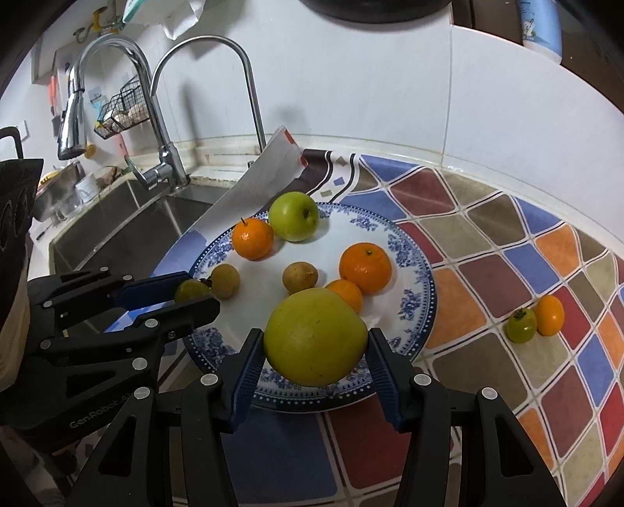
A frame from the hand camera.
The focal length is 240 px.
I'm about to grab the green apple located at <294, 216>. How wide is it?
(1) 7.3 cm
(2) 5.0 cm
(2)
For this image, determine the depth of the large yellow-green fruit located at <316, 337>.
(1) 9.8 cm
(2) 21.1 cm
(1)
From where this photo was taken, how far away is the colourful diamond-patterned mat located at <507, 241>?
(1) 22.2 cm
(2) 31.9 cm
(1)
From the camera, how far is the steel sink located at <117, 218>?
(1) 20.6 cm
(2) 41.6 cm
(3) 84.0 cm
(2)
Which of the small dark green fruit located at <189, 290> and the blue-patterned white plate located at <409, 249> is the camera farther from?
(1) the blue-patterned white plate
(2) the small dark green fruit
(1)
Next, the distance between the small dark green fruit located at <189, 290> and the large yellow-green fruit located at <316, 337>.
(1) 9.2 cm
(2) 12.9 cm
(1)
